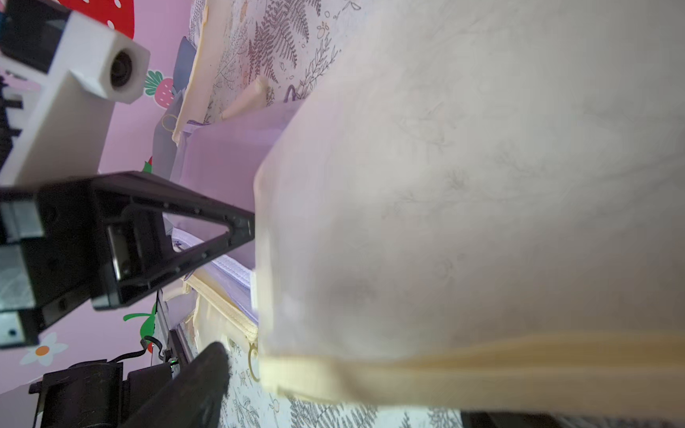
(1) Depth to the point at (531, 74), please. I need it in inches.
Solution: 3.5 in
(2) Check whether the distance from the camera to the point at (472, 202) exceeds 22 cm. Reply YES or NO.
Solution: NO
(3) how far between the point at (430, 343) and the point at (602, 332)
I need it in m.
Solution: 0.054 m
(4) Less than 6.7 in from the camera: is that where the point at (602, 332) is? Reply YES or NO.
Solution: YES
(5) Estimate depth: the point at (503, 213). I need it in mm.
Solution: 93 mm
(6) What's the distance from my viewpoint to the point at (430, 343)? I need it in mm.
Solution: 110 mm
